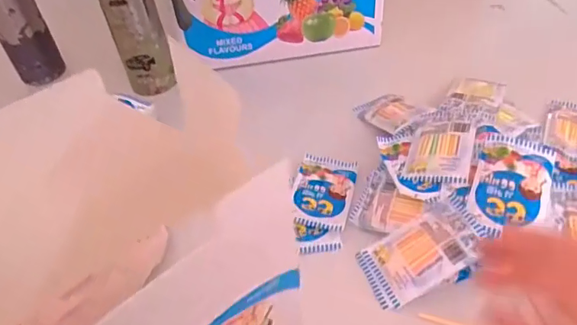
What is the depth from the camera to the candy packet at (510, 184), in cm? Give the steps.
Opposite edges: (497, 134), (497, 234)
Actual span across the view ≈ 9.2 cm
Apparent span = 234 - 134 = 100 px
Focal length ≈ 490 px
Distance = focal length * actual span / apparent span = 490 * 9.2 / 100 = 45.1 cm
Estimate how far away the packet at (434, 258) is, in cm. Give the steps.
Opposite edges: (378, 303), (492, 228)
Actual span across the view ≈ 12.4 cm
Apparent span = sqrt((492 - 378)^2 + (303 - 228)^2) = 136 px
Distance = focal length * actual span / apparent span = 490 * 12.4 / 136 = 44.7 cm
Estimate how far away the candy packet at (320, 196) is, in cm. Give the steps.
Opposite edges: (329, 157), (313, 223)
Actual span across the view ≈ 7.3 cm
Apparent span = sqrt((329 - 313)^2 + (223 - 157)^2) = 68 px
Distance = focal length * actual span / apparent span = 490 * 7.3 / 68 = 52.6 cm
